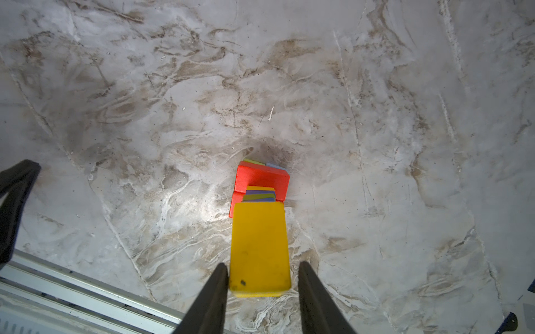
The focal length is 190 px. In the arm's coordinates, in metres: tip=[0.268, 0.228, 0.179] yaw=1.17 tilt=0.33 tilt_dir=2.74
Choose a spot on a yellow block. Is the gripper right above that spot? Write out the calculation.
Yellow block: at (259, 246)
Spot straight below the gripper: (261, 272)
Error right in the picture ~ 0.000 m
Error up in the picture ~ 0.014 m
Picture right, in the arm's axes = (cos(yaw), sin(yaw)) = (cos(1.17), sin(1.17)) = (0.390, 0.921)
Picture up, in the arm's axes = (-sin(yaw), cos(yaw)) = (-0.921, 0.390)
Move = error right * picture right + error up * picture up = 0.000 * (0.390, 0.921) + 0.014 * (-0.921, 0.390) = (-0.013, 0.005) m
New position = tip + move = (0.268, 0.228) + (-0.013, 0.005) = (0.255, 0.233) m
Length of the move = sqrt((-0.013)**2 + 0.005**2) = 0.014 m
Lined up (within 0.02 m)? 0.014 < 0.02, so yes
